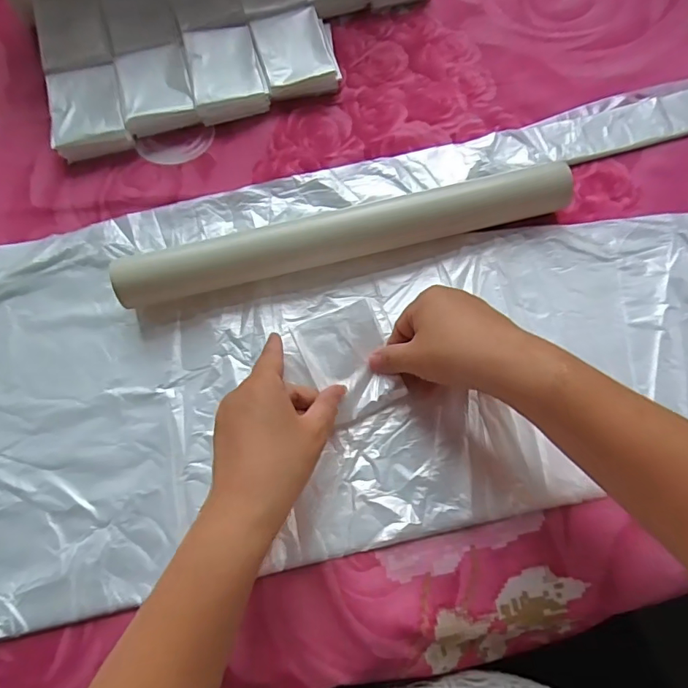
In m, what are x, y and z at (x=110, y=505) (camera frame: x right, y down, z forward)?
(-0.165, 0.114, 0.350)

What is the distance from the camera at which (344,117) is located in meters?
0.46

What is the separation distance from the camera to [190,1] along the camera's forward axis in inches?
18.95

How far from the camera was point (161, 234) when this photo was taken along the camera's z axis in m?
0.42

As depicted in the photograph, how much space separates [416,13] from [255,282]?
1.085 ft

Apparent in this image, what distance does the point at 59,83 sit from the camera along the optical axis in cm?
44.8

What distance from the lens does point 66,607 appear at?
0.33m

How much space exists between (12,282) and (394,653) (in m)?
0.40

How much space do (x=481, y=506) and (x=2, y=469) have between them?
344 mm

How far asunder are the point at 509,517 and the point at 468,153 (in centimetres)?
29.5

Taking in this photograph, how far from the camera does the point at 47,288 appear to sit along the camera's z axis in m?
0.41

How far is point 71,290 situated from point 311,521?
269 millimetres

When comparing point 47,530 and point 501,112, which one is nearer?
point 47,530

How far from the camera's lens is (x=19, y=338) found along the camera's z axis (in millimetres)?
394

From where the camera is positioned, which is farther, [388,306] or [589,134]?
[589,134]

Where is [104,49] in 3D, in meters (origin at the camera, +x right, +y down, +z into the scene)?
(-0.226, -0.278, 0.467)

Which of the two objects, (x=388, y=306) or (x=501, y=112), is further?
(x=501, y=112)

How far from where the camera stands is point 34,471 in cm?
36.4

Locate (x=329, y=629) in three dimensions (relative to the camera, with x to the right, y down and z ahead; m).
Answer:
(-0.009, 0.184, 0.319)

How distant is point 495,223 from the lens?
0.40m

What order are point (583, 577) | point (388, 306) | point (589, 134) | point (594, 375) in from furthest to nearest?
point (589, 134) → point (388, 306) → point (583, 577) → point (594, 375)

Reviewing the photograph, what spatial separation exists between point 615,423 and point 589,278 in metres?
0.18

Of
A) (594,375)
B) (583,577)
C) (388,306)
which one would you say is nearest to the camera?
(594,375)
